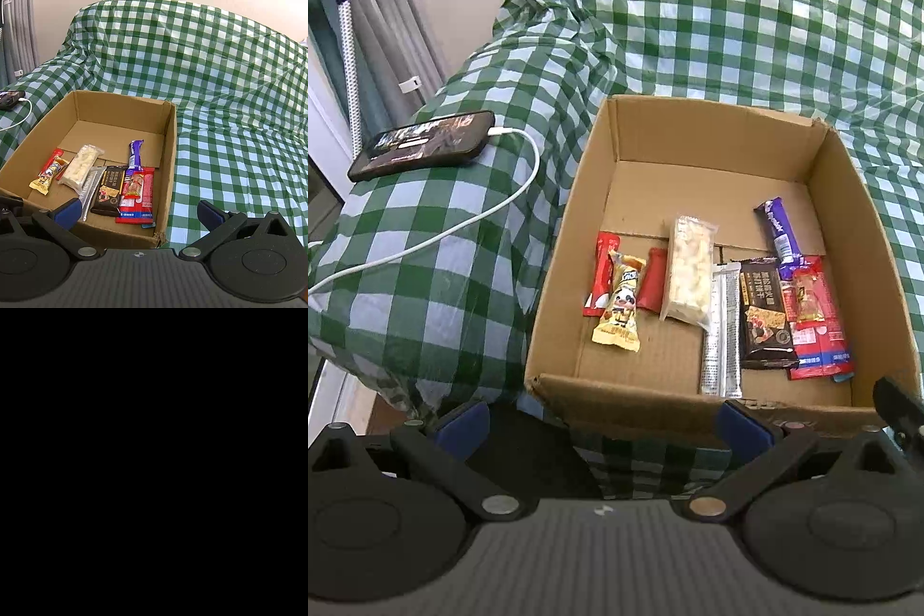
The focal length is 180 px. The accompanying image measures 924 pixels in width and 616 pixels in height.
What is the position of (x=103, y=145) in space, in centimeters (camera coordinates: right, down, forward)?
(-12.4, -2.2, 42.4)

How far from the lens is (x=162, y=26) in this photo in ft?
1.794

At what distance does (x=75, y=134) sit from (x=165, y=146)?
23.5cm

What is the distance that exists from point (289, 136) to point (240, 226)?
30.94 inches

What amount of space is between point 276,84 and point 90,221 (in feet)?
2.713

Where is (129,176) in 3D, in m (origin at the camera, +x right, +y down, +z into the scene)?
(-0.048, 0.045, 0.346)

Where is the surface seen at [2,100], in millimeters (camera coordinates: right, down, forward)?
(-353, -130, 291)

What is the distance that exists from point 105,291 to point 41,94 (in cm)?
49.9

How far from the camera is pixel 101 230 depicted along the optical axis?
184 millimetres

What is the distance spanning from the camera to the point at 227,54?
57.1 cm

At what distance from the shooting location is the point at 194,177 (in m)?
0.419

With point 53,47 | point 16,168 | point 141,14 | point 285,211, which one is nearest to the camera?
point 16,168

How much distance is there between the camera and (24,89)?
36.1 centimetres

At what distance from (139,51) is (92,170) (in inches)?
19.93

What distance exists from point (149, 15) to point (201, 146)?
0.530 meters

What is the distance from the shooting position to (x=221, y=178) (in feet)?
1.400

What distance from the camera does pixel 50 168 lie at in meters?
0.309

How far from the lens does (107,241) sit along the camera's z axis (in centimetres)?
20.0

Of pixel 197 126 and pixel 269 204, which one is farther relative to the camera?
pixel 197 126

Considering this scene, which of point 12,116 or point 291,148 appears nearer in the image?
point 12,116

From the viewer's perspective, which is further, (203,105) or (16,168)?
(203,105)

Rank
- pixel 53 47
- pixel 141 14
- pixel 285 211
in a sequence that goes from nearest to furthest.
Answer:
pixel 285 211 < pixel 141 14 < pixel 53 47

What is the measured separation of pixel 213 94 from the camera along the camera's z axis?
63.9 centimetres
